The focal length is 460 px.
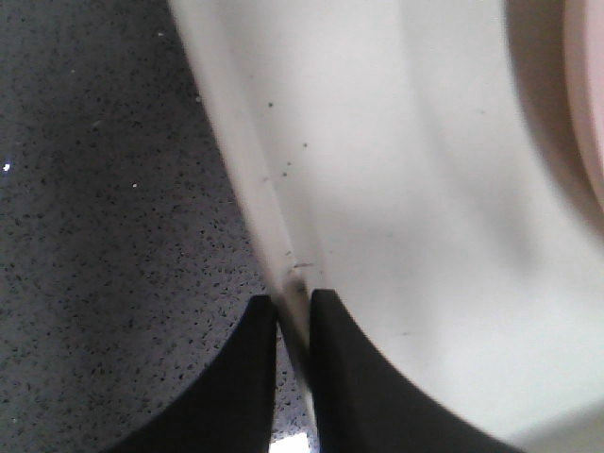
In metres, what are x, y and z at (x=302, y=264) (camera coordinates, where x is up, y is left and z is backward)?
(-0.018, -0.003, -0.139)

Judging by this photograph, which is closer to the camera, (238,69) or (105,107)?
(238,69)

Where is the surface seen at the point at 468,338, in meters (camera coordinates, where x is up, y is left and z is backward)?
(-0.041, -0.054, -0.143)

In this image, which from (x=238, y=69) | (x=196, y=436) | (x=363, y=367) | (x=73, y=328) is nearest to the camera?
(x=196, y=436)

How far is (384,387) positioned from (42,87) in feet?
0.79

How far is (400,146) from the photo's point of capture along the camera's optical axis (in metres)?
0.14

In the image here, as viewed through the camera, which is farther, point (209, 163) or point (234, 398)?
point (209, 163)

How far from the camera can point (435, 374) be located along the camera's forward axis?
144mm

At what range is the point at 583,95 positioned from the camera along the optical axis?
0.432ft

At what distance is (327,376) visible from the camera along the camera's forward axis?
92mm

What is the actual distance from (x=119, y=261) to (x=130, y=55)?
10.9 cm

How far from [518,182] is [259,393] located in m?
0.10

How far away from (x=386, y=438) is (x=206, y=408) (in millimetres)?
26

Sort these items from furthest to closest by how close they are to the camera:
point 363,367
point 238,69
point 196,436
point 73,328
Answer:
point 73,328, point 238,69, point 363,367, point 196,436

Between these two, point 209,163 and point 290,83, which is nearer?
point 290,83

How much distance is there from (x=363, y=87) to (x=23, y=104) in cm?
19.5

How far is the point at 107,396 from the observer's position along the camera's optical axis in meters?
0.23

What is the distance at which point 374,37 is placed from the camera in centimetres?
12.9

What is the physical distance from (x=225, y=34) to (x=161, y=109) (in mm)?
131

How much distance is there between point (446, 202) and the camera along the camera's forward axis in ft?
0.45

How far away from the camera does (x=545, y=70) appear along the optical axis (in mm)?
138

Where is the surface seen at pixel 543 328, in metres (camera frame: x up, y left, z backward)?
(-0.039, -0.078, -0.146)

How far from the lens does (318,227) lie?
0.14 m
